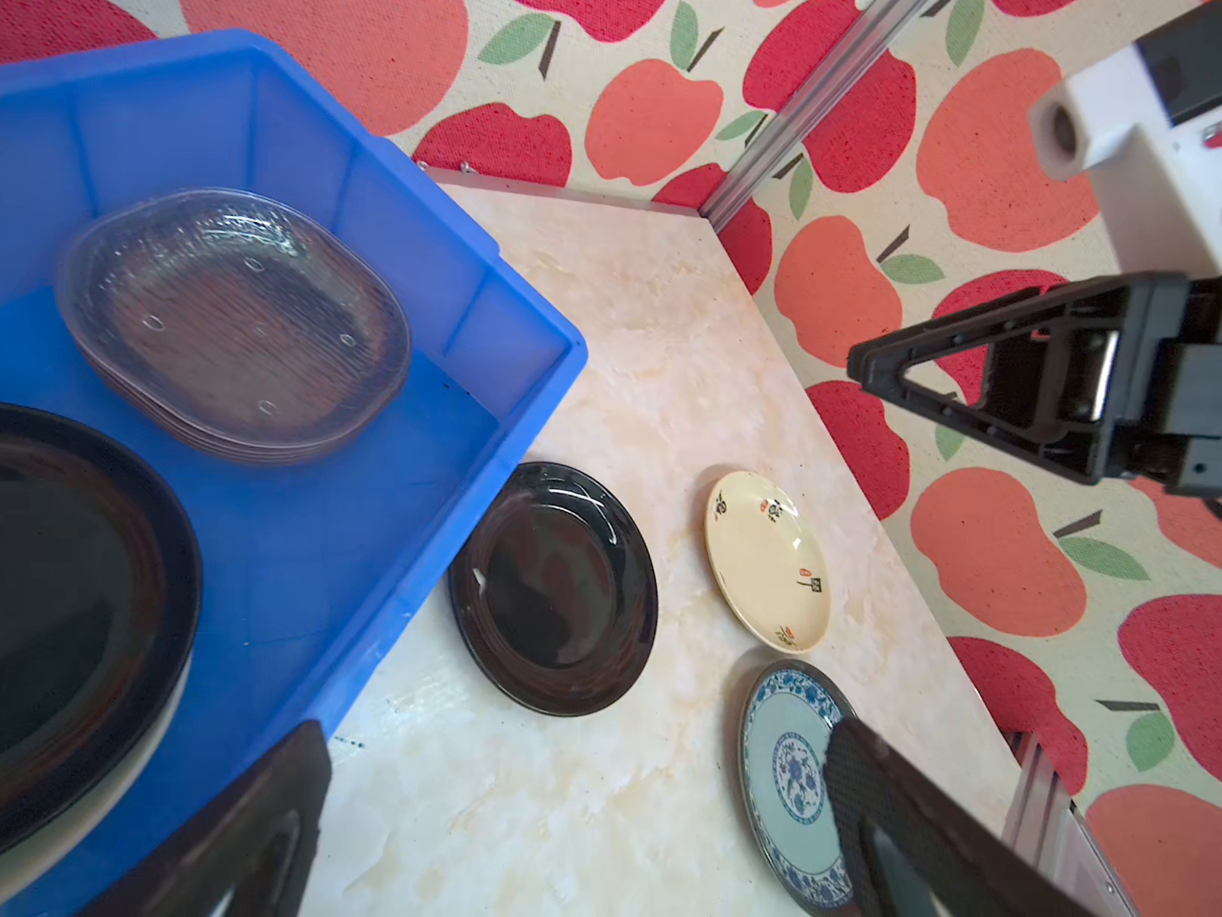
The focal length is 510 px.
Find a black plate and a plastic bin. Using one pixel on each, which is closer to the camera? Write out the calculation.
Black plate: at (553, 584), depth ≈ 33.6 cm
Plastic bin: at (3, 154), depth ≈ 20.0 cm
Compare the depths: 20.0 < 33.6
Closer: plastic bin
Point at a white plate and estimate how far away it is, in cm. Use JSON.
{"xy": [767, 558], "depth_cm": 46.7}
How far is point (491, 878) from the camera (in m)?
0.254
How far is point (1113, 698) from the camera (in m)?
0.534
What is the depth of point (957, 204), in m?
0.557
